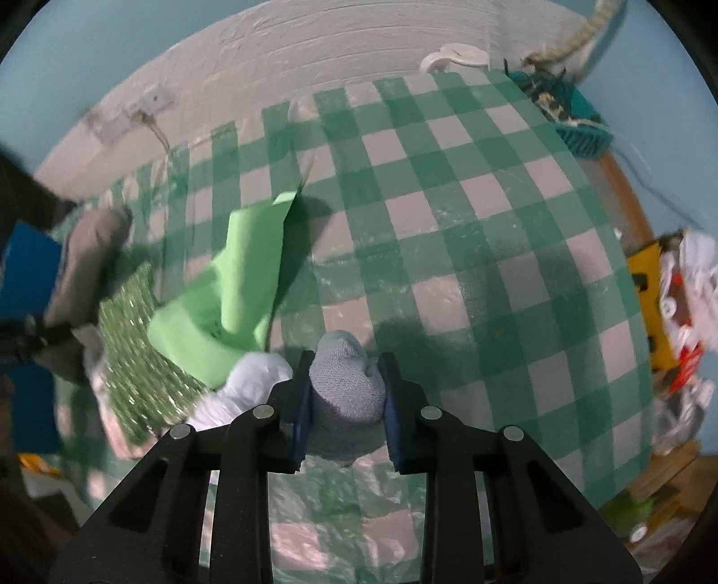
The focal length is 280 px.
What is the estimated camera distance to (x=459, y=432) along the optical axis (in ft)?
0.213

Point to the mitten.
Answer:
(84,269)

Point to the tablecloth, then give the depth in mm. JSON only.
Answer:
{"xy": [472, 233], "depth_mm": 173}

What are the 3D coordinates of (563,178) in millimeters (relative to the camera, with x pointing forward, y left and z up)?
(155, -170, 88)

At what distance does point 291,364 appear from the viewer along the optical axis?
0.174 meters

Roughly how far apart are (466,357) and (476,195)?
4.55 inches

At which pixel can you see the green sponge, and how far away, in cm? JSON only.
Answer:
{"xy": [242, 287], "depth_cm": 16.0}

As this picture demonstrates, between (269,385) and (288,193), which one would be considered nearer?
(269,385)

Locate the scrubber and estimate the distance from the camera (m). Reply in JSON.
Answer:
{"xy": [134, 346], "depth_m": 0.136}

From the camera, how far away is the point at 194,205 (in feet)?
0.735

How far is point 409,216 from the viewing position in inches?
7.40

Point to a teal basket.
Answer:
(574, 121)

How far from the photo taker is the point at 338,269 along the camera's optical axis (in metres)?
0.188

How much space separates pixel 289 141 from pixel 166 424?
0.243m

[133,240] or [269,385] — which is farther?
[133,240]

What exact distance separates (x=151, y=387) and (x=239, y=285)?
3.50 inches

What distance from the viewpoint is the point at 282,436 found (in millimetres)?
69

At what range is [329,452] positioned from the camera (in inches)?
3.73

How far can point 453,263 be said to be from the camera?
0.172 meters

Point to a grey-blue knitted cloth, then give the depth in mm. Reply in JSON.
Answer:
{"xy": [346, 386], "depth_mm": 88}

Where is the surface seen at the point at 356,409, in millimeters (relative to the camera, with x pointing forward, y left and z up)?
(86, -3, -39)

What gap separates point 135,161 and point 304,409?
1.119 meters
